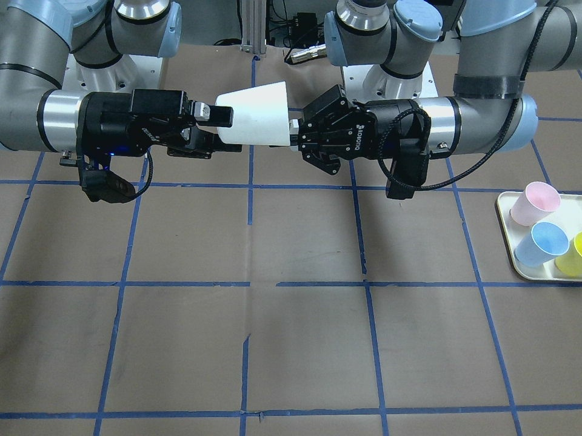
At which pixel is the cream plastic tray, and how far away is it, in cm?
(512, 231), 93.9 cm
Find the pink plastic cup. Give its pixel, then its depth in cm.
(538, 199), 93.4 cm
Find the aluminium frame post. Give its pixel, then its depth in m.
(253, 12), 1.092 m
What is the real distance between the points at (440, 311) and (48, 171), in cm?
90.6
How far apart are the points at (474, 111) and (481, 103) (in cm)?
1.2
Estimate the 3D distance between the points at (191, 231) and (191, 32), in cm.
174.4
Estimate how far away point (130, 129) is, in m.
0.49
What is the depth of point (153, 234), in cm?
90.0
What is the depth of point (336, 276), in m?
0.87
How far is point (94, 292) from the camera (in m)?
0.83
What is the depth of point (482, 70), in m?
0.50
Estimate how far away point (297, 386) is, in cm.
76.5
